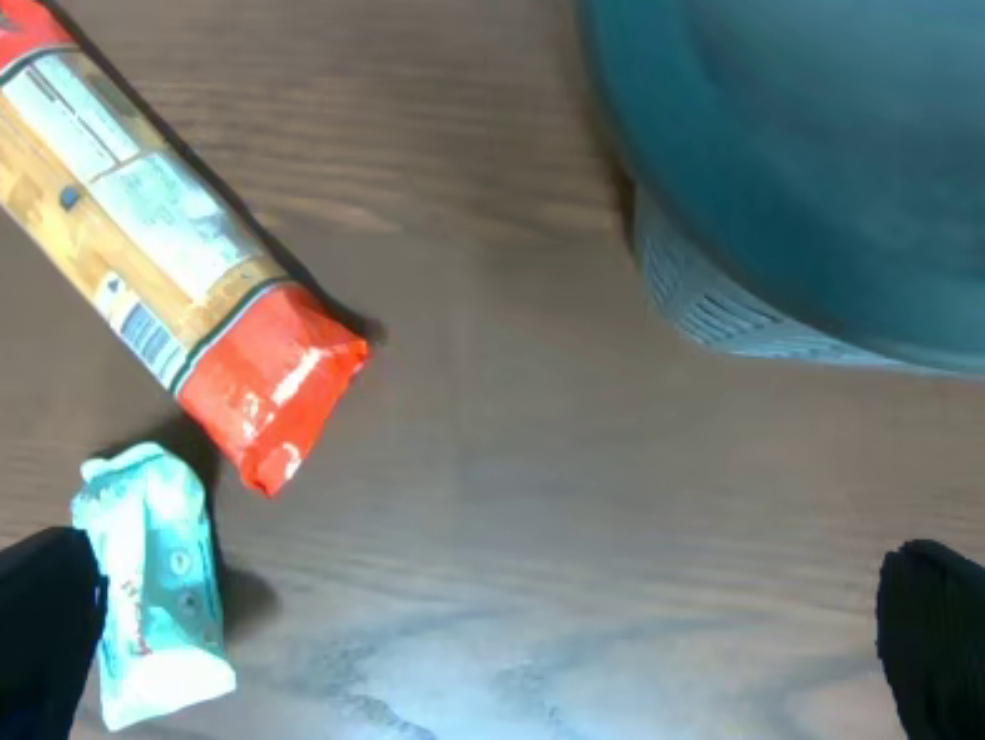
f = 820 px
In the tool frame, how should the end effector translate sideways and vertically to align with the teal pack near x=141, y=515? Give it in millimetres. Left by 152 millimetres, down by 174 millimetres.
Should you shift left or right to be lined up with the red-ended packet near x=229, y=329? Left.
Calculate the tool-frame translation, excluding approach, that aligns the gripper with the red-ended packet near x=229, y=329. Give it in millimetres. Left by 119 millimetres, down by 110 millimetres.
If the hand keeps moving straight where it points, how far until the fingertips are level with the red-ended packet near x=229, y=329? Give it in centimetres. Approximately 25.8 centimetres.
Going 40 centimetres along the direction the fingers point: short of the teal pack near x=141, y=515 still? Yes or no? No.
